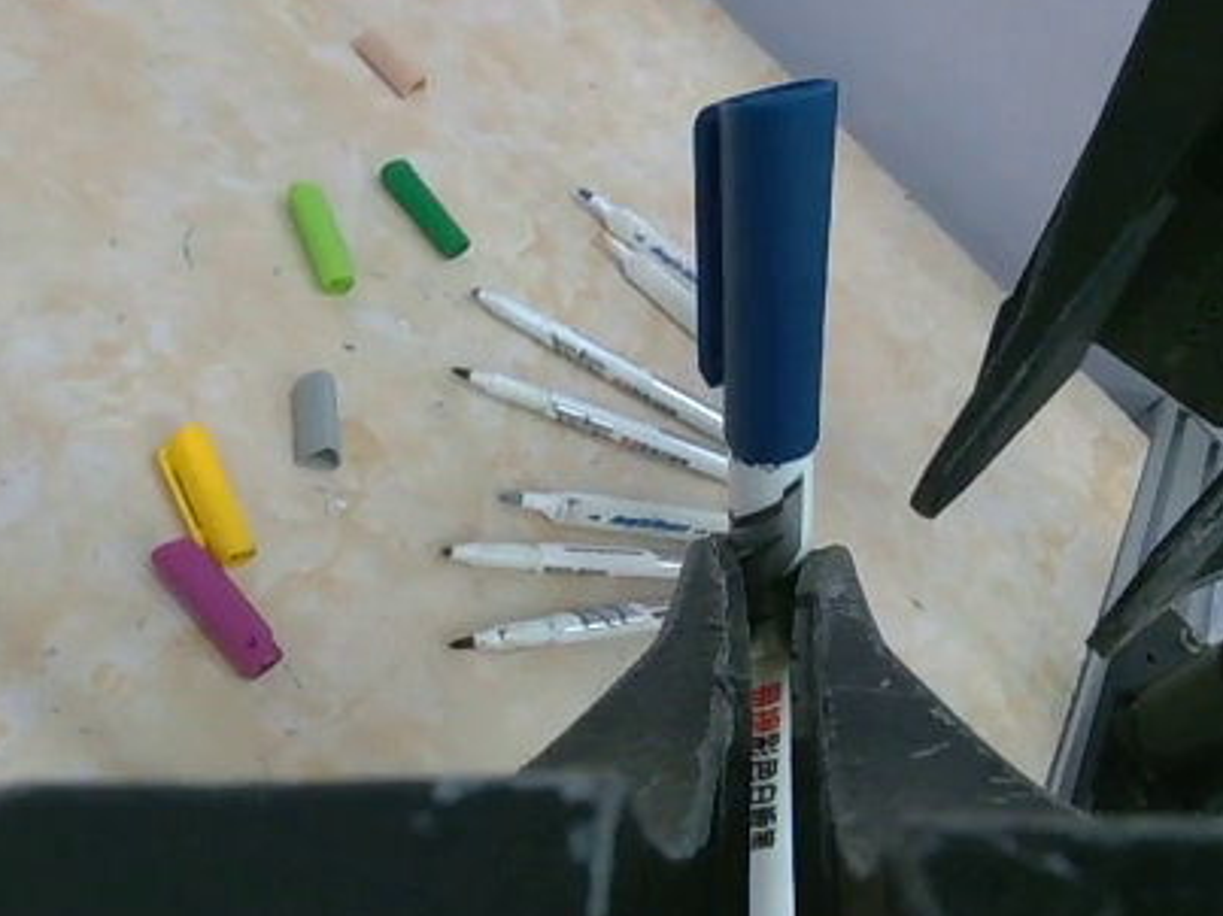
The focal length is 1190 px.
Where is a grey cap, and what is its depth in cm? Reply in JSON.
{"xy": [317, 404], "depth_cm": 36.3}
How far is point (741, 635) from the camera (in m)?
0.113
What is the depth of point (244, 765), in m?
0.298
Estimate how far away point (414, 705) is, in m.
0.335
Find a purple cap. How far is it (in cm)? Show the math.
Position in the image: (223, 611)
Endpoints: (168, 543), (269, 669)
Apparent size = √((269 - 168)² + (669 - 543)²) = 161 px
Physical size ≈ 4.2 cm
Distance from the camera = focal length × physical size / apparent size = 1190 × 4.2 / 161 = 31.0 cm
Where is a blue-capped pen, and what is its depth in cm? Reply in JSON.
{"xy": [763, 147], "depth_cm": 11.6}
